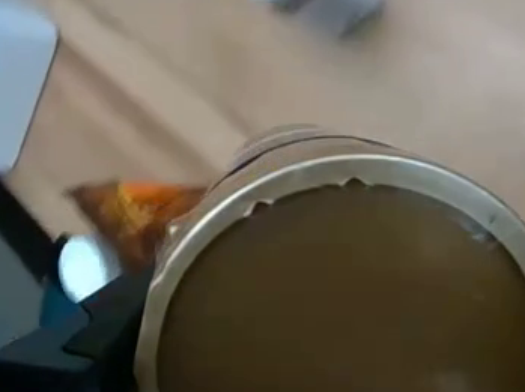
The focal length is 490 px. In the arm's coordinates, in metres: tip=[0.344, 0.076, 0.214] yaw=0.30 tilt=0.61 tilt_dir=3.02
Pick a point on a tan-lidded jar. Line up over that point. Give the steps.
Tan-lidded jar: at (348, 320)
Going straight down, the gripper lands at: (496, 172)
Gap right in the image ≈ 0.020 m (as if seen from straight overhead; perspective puts the point's pixel left of the landing spot)
Gap up in the image ≈ 0.002 m
Image right, in the arm's axes = (cos(yaw), sin(yaw)) = (cos(0.30), sin(0.30)) = (0.955, 0.296)
Image up, in the arm's axes = (-sin(yaw), cos(yaw)) = (-0.296, 0.955)
Move = gap right × image right + gap up × image up = 0.020 × (0.955, 0.296) + 0.002 × (-0.296, 0.955) = (0.019, 0.008) m
Target = tip + move = (0.344, 0.076) + (0.019, 0.008) = (0.363, 0.084) m
Length of the move = √(0.019² + 0.008²) = 0.021 m
Lined up before the move (within 0.02 m)? 0.021 ≥ 0.02, so no
